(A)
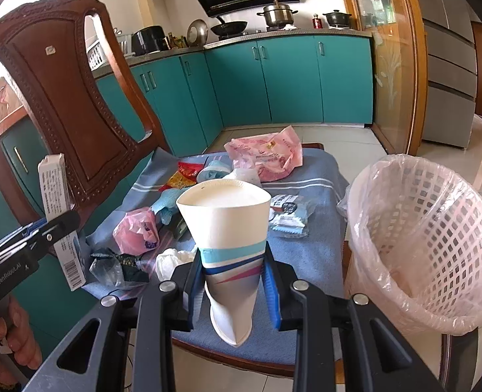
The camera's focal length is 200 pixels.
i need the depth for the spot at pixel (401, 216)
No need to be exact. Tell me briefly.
I'd estimate 29 centimetres.
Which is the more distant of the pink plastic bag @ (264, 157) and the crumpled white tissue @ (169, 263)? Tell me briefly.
The pink plastic bag, I'd say.
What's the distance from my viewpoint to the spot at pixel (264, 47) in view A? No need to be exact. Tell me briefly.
That's 116 centimetres.
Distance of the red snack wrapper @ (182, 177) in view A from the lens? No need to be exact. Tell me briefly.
That's 39 centimetres.
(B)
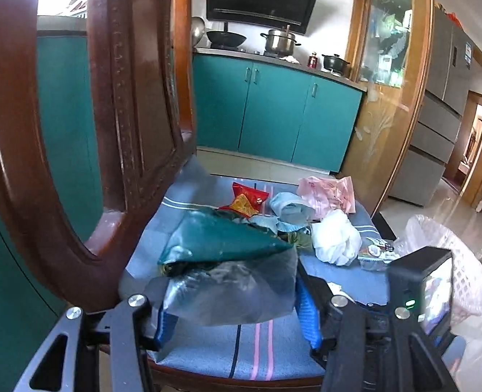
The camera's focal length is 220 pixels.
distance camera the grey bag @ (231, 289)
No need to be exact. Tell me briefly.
I'd say 9 centimetres.
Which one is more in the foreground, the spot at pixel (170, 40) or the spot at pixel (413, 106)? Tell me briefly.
The spot at pixel (170, 40) sits closer.
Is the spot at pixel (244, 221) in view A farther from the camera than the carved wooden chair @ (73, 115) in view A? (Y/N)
N.
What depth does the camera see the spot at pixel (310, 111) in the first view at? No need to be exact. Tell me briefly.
The depth is 141 centimetres.
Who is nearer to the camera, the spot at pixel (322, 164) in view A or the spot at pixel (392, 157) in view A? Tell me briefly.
The spot at pixel (392, 157) in view A is closest.
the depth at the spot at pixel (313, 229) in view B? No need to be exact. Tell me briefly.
It's 32 centimetres away.
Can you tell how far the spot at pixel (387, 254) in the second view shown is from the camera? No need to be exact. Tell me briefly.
Close to 27 centimetres.
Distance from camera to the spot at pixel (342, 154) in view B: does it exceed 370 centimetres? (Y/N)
N.
